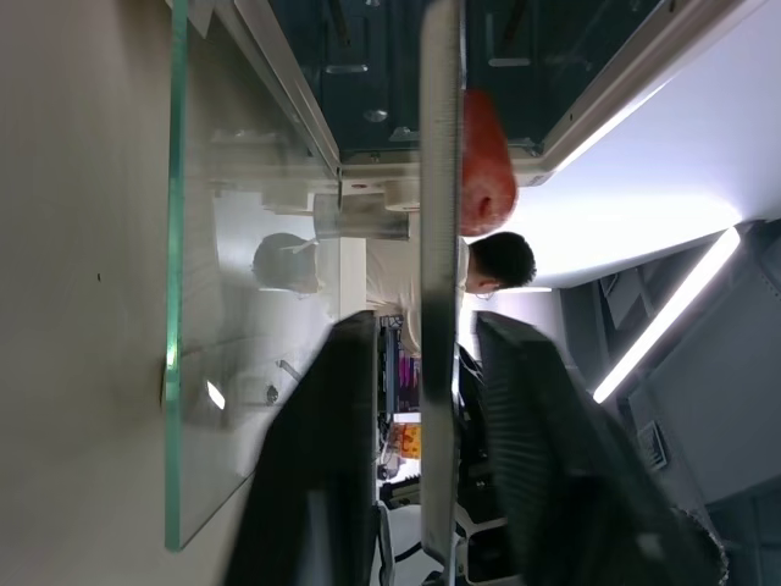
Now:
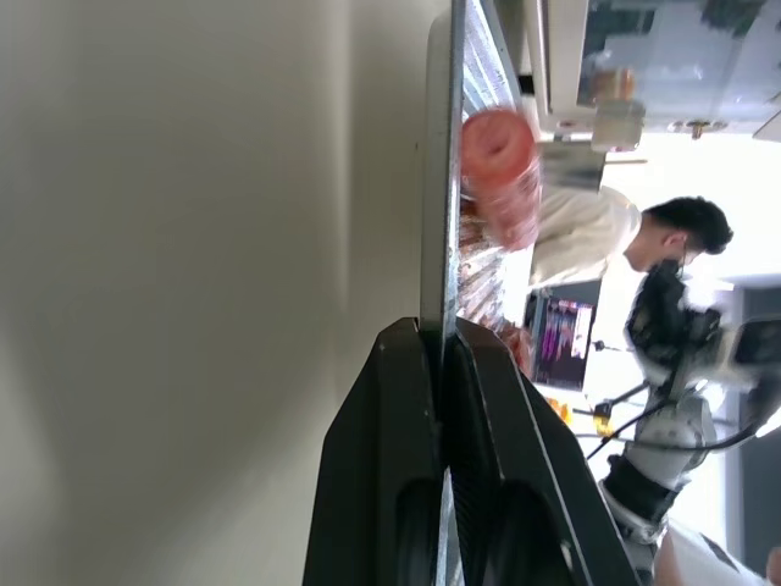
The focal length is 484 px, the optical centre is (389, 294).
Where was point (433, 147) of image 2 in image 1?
moved
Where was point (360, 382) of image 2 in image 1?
on the gripper
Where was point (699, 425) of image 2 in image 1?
hidden
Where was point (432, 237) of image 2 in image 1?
moved
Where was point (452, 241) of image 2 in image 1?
moved
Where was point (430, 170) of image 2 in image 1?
moved
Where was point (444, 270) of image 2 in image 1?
moved
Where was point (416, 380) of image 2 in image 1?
on the gripper
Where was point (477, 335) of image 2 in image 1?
on the gripper
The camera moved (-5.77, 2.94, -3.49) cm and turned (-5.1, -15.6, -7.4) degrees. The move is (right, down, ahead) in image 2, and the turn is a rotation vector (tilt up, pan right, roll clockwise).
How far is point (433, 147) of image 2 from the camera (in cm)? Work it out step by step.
In image 1: it moved, so can't triangulate
Depth by eye: about 7.4 cm
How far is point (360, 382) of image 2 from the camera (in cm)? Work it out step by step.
In image 1: it moves with the camera, so can't triangulate
Depth by eye: about 7.5 cm
